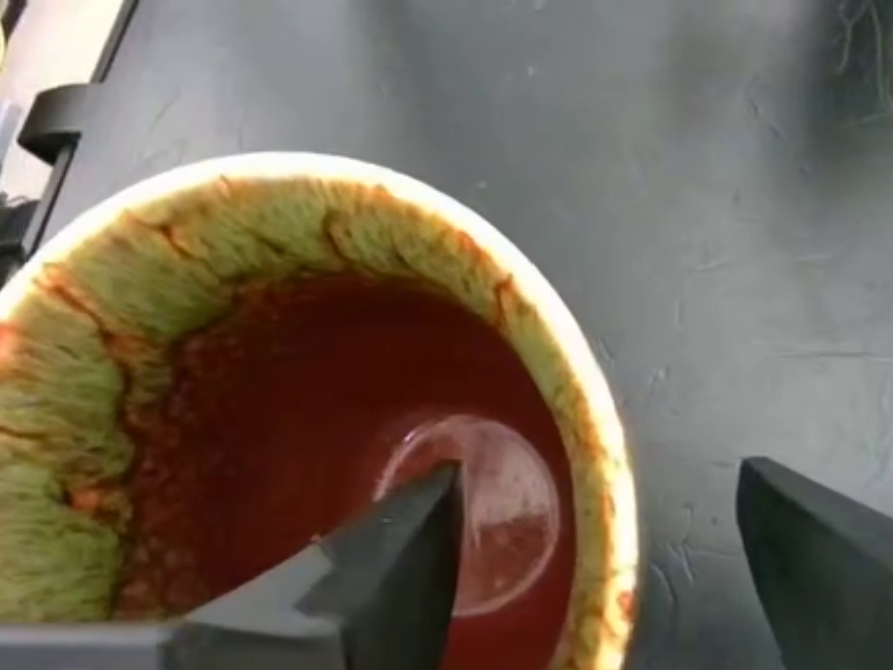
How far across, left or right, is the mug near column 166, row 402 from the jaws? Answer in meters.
Left: 0.082 m.
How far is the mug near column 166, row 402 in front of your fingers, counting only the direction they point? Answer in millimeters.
~20 mm.
